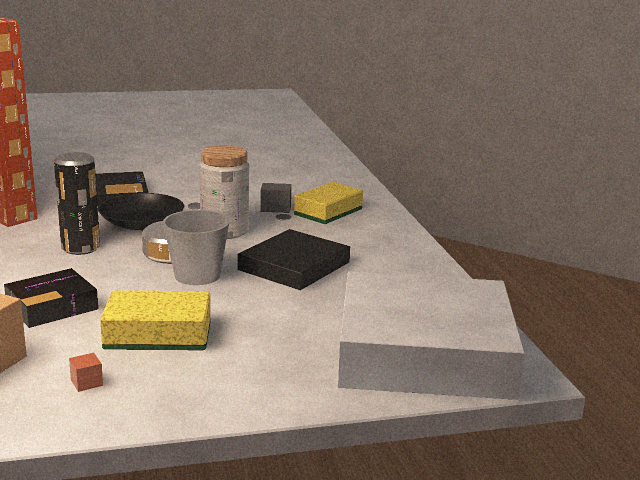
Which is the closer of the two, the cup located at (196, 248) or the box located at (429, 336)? The box is nearer.
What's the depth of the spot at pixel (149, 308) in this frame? It's 3.2 feet away.
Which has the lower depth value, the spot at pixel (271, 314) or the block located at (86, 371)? The block located at (86, 371) is nearer the lens.
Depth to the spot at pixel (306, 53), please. Looks like 11.7 feet.
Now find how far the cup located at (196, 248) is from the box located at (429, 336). 1.1 feet
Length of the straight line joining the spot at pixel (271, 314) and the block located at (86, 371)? Looks like 0.8 feet.
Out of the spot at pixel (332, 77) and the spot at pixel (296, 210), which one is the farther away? That would be the spot at pixel (332, 77).
